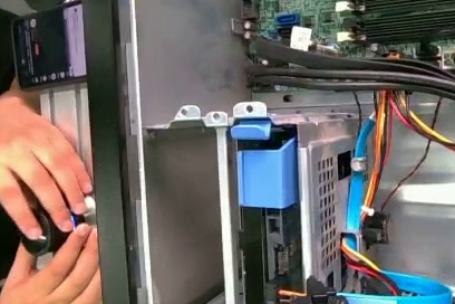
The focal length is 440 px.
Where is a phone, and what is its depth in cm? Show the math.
Position in the image: (49, 37)
Opposite edges: (45, 10), (53, 84)
Span in pixels = sqrt((53 - 45)**2 + (84 - 10)**2) = 74 px
True span ~ 7.8 cm
Distance from the camera = focal length * true span / span in pixels = 440 * 7.8 / 74 = 46.4 cm
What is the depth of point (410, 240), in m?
0.332
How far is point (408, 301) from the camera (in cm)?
16.8
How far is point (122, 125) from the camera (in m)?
0.212
